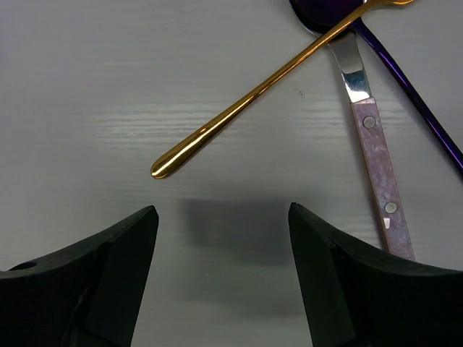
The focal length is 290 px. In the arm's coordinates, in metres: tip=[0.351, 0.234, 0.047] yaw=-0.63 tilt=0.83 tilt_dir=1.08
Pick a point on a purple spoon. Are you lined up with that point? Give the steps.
Purple spoon: pixel (427, 123)
Spot straight below the gripper: (229, 206)
Offset right in the picture ~ 0.105 m
Offset up in the picture ~ 0.046 m
Picture right, in the arm's axes = (cos(yaw), sin(yaw)) = (cos(-0.63), sin(-0.63)) = (0.808, -0.589)
Picture up, in the arm's axes = (-sin(yaw), cos(yaw)) = (0.589, 0.808)
Move = offset right * picture right + offset up * picture up = 0.105 * (0.808, -0.589) + 0.046 * (0.589, 0.808) = (0.112, -0.025) m
Goal = tip + move = (0.351, 0.234) + (0.112, -0.025) = (0.463, 0.209) m
Distance to move = sqrt(0.112**2 + (-0.025)**2) = 0.115 m
Lined up (within 0.02 m)? 0.115 >= 0.02, so no
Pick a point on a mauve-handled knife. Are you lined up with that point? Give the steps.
Mauve-handled knife: pixel (376, 159)
Spot straight below the gripper: (229, 206)
Offset right in the picture ~ 0.081 m
Offset up in the picture ~ 0.027 m
Picture right, in the arm's axes = (cos(yaw), sin(yaw)) = (cos(-0.63), sin(-0.63)) = (0.808, -0.589)
Picture up, in the arm's axes = (-sin(yaw), cos(yaw)) = (0.589, 0.808)
Move = offset right * picture right + offset up * picture up = 0.081 * (0.808, -0.589) + 0.027 * (0.589, 0.808) = (0.081, -0.026) m
Goal = tip + move = (0.351, 0.234) + (0.081, -0.026) = (0.432, 0.208) m
Distance to move = sqrt(0.081**2 + (-0.026)**2) = 0.085 m
Lined up (within 0.02 m)? 0.085 >= 0.02, so no
